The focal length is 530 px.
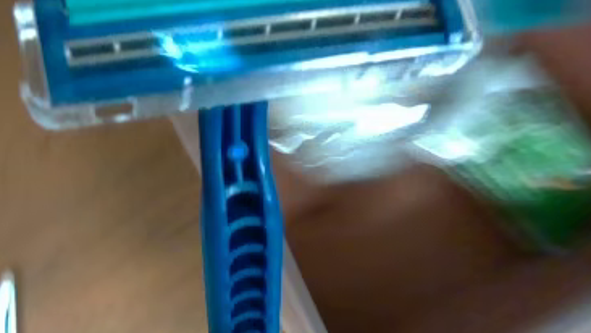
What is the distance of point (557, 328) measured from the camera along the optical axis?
207 millimetres

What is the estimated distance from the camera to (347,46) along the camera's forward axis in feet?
0.214

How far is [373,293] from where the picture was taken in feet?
0.930

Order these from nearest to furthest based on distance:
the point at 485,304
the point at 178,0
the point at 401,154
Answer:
the point at 178,0
the point at 485,304
the point at 401,154

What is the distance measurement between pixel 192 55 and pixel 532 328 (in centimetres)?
20.4

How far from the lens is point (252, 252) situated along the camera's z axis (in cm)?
7.9

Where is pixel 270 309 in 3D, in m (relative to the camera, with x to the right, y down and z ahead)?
(-0.004, 0.022, 0.081)

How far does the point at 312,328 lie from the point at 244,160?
0.131 meters

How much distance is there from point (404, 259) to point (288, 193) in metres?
0.072

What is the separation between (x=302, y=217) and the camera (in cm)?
27.6

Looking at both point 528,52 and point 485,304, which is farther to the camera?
point 528,52

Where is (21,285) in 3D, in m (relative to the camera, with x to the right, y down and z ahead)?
(-0.145, 0.063, 0.264)

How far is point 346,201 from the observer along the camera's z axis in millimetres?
279

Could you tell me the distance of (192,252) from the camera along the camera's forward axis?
27.3cm

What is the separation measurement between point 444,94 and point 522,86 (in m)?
0.037

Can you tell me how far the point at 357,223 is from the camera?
280 mm

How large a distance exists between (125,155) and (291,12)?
222mm

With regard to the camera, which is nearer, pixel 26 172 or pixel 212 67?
pixel 212 67

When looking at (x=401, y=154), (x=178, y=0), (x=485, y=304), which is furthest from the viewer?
(x=401, y=154)

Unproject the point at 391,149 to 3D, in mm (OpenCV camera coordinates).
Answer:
(49, -9, 279)

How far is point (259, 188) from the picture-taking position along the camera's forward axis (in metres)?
0.074

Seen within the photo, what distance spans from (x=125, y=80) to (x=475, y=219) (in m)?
0.258

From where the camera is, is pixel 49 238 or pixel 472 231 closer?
pixel 49 238
